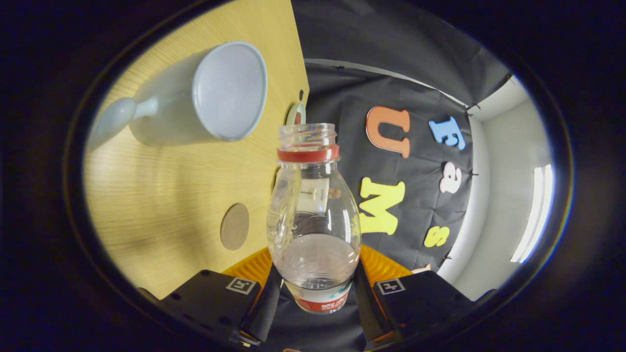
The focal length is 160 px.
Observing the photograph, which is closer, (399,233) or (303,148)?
(303,148)

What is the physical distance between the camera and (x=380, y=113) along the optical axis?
0.813 m

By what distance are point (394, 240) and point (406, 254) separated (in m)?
0.209

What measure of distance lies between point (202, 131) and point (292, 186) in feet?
0.247

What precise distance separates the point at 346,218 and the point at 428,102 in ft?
4.193

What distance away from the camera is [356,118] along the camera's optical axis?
0.802m

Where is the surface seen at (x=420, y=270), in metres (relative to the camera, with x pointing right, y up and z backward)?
(0.844, -0.832, -0.915)

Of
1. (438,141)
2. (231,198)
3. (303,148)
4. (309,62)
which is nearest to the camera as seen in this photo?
(303,148)

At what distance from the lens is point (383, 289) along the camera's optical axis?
0.203 feet

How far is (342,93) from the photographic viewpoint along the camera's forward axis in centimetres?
78.3

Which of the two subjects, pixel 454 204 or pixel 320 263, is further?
pixel 454 204

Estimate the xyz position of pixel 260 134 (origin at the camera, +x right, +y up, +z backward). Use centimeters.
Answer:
(-15.7, 15.1, -40.2)

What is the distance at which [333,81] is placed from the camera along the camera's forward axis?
2.556 ft

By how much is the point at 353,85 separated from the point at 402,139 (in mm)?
476

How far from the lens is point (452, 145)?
0.875 meters

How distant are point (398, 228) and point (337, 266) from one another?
37.49 inches

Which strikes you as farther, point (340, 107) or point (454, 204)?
point (454, 204)

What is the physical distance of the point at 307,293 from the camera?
0.094 m

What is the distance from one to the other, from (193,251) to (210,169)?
0.574 feet

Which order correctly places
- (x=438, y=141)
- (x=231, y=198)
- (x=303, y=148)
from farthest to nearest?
1. (x=438, y=141)
2. (x=231, y=198)
3. (x=303, y=148)

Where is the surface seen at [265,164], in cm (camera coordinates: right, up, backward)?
(-15.7, 6.3, -46.1)

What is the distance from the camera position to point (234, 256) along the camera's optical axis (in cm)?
32.7

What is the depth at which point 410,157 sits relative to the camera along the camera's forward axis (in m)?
0.847
